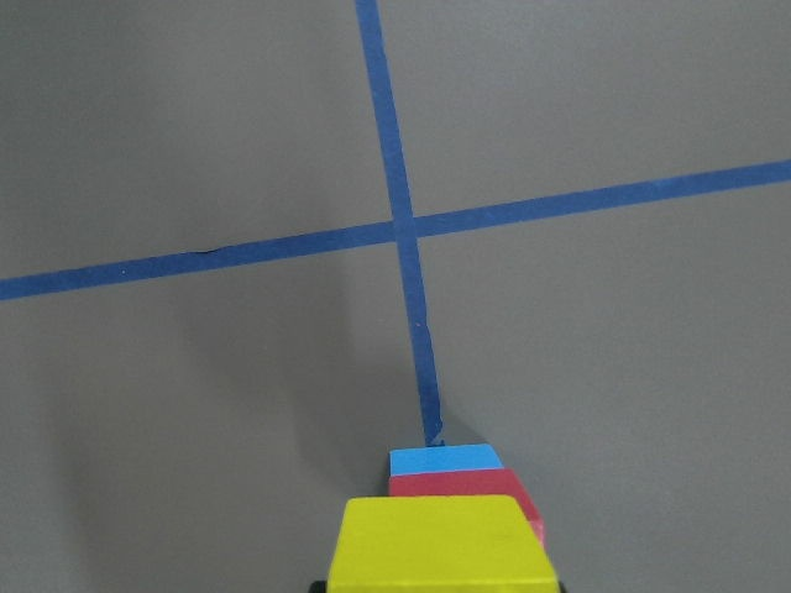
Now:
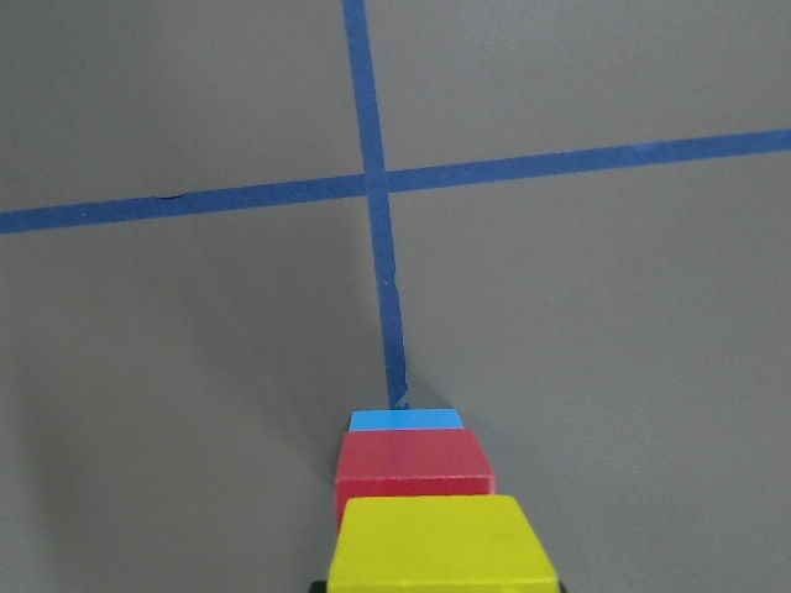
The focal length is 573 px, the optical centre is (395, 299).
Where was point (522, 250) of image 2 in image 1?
[548, 287]
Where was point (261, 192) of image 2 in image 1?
[294, 242]
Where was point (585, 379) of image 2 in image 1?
[615, 410]
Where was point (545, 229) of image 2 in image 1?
[570, 265]
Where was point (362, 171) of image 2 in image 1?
[391, 217]
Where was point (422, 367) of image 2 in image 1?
[456, 404]
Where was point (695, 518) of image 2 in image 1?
[729, 540]
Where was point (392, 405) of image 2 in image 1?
[428, 443]
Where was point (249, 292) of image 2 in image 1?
[285, 339]
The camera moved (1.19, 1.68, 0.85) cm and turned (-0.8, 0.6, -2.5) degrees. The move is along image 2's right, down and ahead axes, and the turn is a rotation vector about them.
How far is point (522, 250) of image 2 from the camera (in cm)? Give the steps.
Same point in image 1: (548, 287)
Lens distortion: small
Corrected for the turn = (548, 287) rotated by (0.8, -0.6, 2.5) degrees = (542, 286)
Disparity in y = 286 - 250 = 36 px
Pixels from centre = 286 - 299 = -13 px
Depth = (focal length * move down - pixels from centre * move ahead) / disparity = (573 * 1.68 - (-13) * 0.85) / 36 = (962.64 - (-11.05)) / 36 = 973.69 / 36 = 27.0 cm
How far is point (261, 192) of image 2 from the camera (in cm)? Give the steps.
Same point in image 1: (294, 242)
Lens distortion: small
Corrected for the turn = (294, 242) rotated by (0.8, -0.6, 2.5) degrees = (290, 229)
Disparity in y = 229 - 192 = 37 px
Pixels from centre = 229 - 299 = -70 px
Depth = (focal length * move down - pixels from centre * move ahead) / disparity = (573 * 1.68 - (-70) * 0.85) / 37 = (962.64 - (-59.5)) / 37 = 1022.14 / 37 = 27.6 cm
